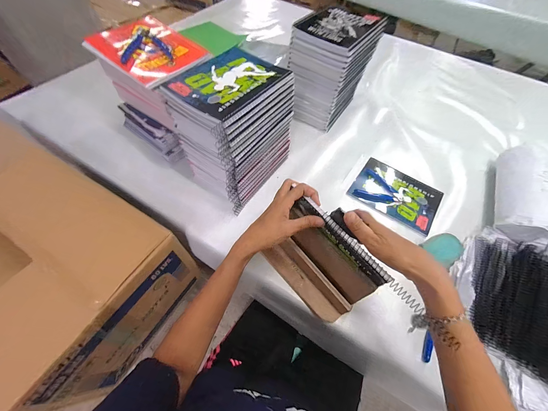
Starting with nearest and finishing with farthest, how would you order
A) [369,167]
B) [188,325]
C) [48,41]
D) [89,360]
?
[188,325], [89,360], [369,167], [48,41]

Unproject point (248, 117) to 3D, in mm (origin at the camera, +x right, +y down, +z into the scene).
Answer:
(-43, -150, 397)

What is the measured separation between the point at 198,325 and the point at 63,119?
2.266 ft

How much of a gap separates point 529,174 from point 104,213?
93.0cm

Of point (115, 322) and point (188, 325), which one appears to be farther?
point (115, 322)

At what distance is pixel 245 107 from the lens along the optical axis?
0.385 m

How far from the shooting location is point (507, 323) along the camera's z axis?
41.0 cm

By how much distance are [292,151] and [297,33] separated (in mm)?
262

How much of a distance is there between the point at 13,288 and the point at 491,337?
818 millimetres

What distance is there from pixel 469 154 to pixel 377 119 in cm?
26.3

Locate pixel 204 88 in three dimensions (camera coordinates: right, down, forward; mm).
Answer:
(-121, -205, 408)

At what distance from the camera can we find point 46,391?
1.129 ft

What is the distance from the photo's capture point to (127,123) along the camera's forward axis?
53.8cm

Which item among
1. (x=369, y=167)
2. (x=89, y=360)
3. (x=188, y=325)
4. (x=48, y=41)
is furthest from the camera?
(x=48, y=41)

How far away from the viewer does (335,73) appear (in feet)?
1.770

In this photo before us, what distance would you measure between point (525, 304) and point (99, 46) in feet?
2.995

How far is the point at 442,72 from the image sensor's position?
880 millimetres

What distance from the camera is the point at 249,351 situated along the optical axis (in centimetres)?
54.8

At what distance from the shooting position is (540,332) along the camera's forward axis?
399 millimetres

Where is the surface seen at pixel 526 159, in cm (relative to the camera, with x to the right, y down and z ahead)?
(58.2, -10.6, 53.7)

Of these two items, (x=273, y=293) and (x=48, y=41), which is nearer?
(x=273, y=293)

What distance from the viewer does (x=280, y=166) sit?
0.601m

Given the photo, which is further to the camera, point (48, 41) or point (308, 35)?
point (48, 41)
